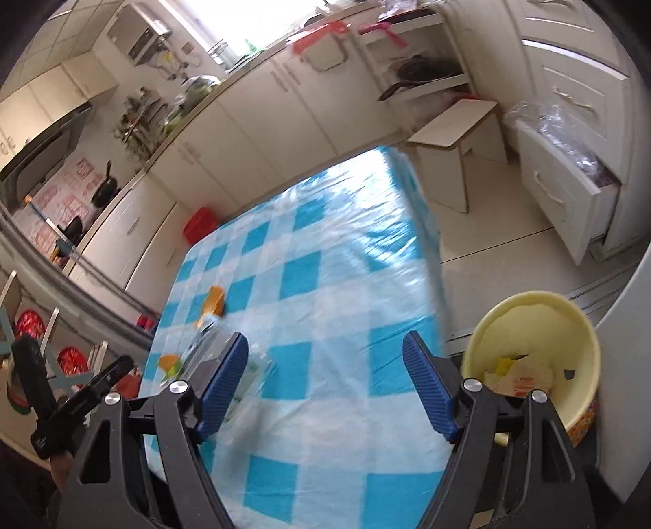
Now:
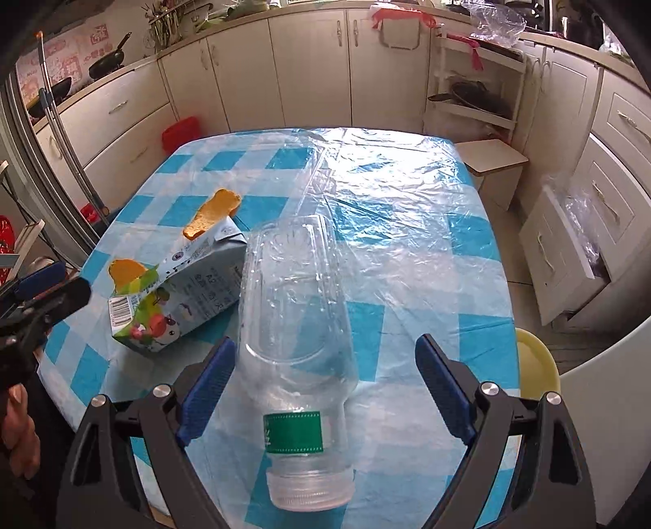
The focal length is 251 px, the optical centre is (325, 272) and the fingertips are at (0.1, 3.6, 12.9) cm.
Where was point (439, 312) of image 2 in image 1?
[352, 333]
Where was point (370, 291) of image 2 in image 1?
[302, 333]
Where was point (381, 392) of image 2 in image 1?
[312, 406]
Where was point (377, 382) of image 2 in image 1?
[309, 398]
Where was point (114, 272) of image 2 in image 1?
[162, 364]
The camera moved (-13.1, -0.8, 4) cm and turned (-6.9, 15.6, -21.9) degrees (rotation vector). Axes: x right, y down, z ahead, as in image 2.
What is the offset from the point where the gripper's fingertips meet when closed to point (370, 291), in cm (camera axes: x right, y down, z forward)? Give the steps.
In image 1: (302, 333)
Lens distortion: small
With the camera's turn undone = (302, 333) rotated by (6.9, -15.6, 21.9) degrees = (215, 279)
Disparity in x = 215 − 370 = -155 px
Pixels from centre = 215 − 325 = -110 px
Depth = (focal length × move right − pixels from centre × move ahead) ÷ disparity = (251 × (-13.1) − (-110) × 4) ÷ (-155) = (-3288.1 − (-440)) ÷ (-155) = -2848.1 ÷ (-155) = 18.4 cm
Right of the camera = (x − centre x) × depth ÷ focal length = (370 − 325) × 18.4 ÷ 251 = 3.3 cm
Down from the camera = (y − centre y) × depth ÷ focal length = (291 − 272) × 18.4 ÷ 251 = 1.4 cm
From the fingertips = (right, down, depth) − fingertips = (3.3, 1.4, 18.4) − (0.1, 3.6, 12.9) = (3.2, -2.2, 5.5) cm
Between the fingers? no
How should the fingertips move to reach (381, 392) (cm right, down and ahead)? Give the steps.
In image 1: (312, 406)
Lens distortion: too large to triangulate
Depth by eye ≈ 13.8 cm
Right of the camera ≈ 3.4 cm
Down from the camera ≈ 7.3 cm
From the fingertips = (right, down, depth) − fingertips = (3.4, 7.3, 13.8) − (0.1, 3.6, 12.9) = (3.3, 3.7, 0.9) cm
Between the fingers? no
